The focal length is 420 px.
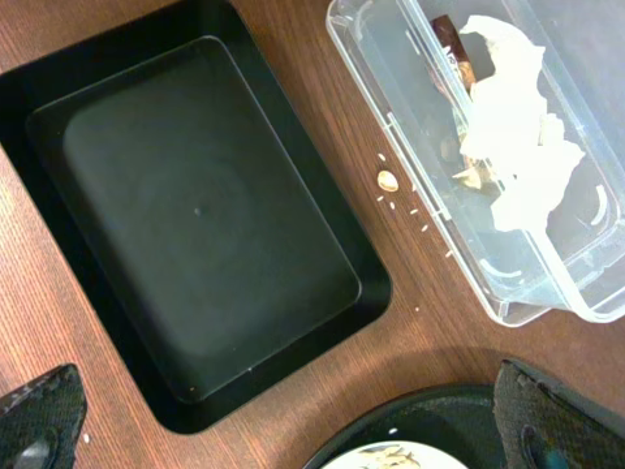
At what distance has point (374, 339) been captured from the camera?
348mm

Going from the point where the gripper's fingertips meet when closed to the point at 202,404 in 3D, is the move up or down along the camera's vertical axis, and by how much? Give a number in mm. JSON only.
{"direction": "down", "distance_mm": 91}

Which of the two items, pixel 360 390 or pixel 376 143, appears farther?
pixel 376 143

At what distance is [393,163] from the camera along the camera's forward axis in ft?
1.218

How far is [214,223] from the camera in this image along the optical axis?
0.328 metres

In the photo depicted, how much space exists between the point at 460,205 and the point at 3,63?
0.382 meters

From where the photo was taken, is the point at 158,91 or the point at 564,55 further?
the point at 564,55

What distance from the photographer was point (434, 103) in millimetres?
378

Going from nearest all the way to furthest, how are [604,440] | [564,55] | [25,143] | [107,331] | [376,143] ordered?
[604,440]
[107,331]
[25,143]
[376,143]
[564,55]

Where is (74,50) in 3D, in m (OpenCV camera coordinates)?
(-0.168, -0.131, 0.290)

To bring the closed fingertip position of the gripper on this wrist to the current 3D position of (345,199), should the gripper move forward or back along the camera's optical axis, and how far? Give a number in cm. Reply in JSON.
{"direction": "forward", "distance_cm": 22.9}

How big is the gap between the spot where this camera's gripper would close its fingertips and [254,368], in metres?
0.239

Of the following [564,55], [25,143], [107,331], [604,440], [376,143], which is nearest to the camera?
[604,440]

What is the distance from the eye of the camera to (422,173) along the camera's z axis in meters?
0.372

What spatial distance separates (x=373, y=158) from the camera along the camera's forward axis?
0.367 meters

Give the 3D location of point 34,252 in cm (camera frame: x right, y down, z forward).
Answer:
(-20.2, 1.3, 29.6)

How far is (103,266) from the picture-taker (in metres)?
0.305

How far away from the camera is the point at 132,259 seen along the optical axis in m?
0.311

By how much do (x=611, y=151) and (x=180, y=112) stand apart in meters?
0.395

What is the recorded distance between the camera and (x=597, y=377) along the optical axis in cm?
39.5

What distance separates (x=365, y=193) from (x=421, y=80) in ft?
0.377

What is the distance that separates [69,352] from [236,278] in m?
0.130

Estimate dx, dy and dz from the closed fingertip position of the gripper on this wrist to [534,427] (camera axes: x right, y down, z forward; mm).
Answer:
(48, 3, -13)

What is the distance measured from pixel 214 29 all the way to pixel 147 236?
0.174m

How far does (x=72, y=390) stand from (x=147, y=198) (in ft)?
0.820

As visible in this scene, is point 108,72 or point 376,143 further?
point 376,143

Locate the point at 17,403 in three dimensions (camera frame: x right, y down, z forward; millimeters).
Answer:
(-51, 29, 71)
